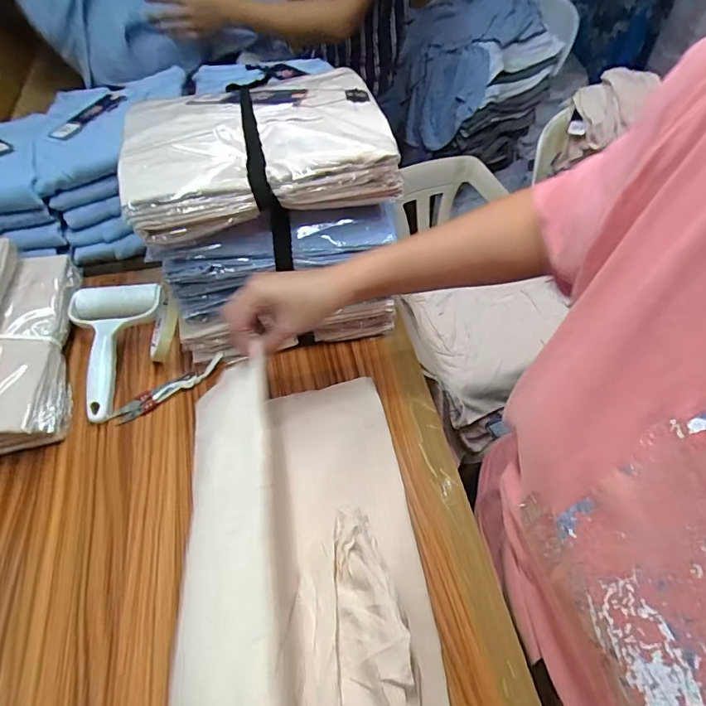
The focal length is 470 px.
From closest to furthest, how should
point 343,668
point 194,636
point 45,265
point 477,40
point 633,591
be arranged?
point 633,591 → point 194,636 → point 343,668 → point 45,265 → point 477,40

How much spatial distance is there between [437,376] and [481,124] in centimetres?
105.3

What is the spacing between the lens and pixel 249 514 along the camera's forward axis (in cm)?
36.4

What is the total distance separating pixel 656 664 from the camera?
0.20 meters

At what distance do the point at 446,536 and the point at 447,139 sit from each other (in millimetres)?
1410

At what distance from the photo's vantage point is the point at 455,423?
2.866ft

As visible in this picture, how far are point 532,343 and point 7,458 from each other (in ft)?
2.70

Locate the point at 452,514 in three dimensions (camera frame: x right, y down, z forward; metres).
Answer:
(0.102, 0.166, 0.490)

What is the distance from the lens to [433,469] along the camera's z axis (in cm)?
51.2

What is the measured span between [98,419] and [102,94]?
0.51 meters

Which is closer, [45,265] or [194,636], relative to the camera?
[194,636]

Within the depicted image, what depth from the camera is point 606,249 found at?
10.30 inches

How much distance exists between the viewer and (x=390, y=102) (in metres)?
1.25

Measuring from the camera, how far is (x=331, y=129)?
442mm

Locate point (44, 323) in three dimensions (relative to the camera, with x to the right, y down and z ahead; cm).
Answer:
(-36.8, -3.5, 56.6)

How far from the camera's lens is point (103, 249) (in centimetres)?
65.9

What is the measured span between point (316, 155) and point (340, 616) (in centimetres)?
40.8

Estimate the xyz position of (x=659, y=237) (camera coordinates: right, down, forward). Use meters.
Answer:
(0.136, -0.051, 0.211)

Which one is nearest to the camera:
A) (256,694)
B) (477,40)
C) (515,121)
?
(256,694)

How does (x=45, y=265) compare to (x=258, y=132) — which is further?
(x=45, y=265)

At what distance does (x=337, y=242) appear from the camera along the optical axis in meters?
0.50

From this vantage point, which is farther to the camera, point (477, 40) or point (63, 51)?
point (477, 40)

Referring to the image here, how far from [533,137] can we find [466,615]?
6.632ft
